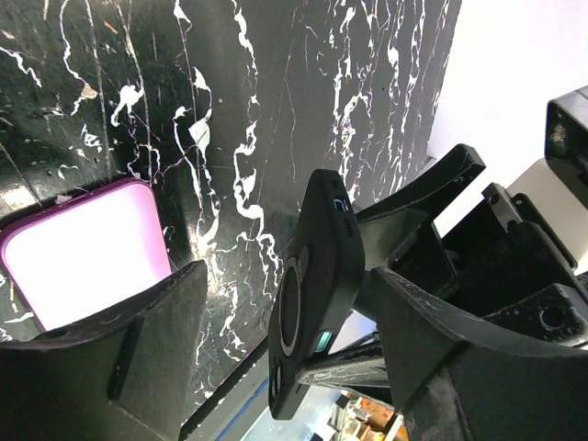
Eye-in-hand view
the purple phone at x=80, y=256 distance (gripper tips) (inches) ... 4.1
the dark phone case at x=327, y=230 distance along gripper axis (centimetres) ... 1.3
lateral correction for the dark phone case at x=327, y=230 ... right
